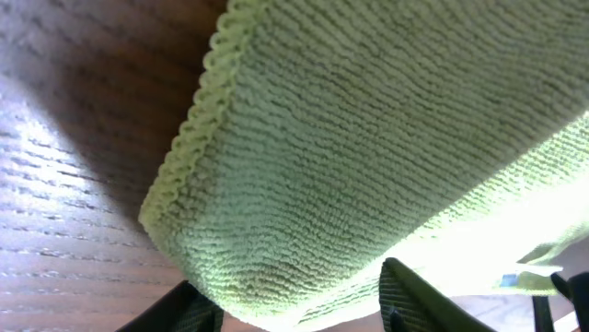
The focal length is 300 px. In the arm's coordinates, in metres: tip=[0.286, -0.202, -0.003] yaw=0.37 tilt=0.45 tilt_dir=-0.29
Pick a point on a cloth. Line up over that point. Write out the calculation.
Cloth: pixel (381, 141)
Spot straight below the gripper: (293, 272)
Error right in the image ≈ 0.023 m
Error up in the image ≈ 0.046 m
Image right, in the arm's axes = (cos(yaw), sin(yaw)) = (cos(0.37), sin(0.37)) = (0.932, 0.362)
Image up, in the arm's axes = (-sin(yaw), cos(yaw)) = (-0.362, 0.932)
Move = error right × image right + error up × image up = 0.023 × (0.932, 0.362) + 0.046 × (-0.362, 0.932) = (0.005, 0.051) m
New position = tip + move = (0.286, -0.202) + (0.005, 0.051) = (0.291, -0.151) m
Length of the move = √(0.005² + 0.051²) = 0.051 m
Already lined up (within 0.02 m)? 0.051 ≥ 0.02, so no
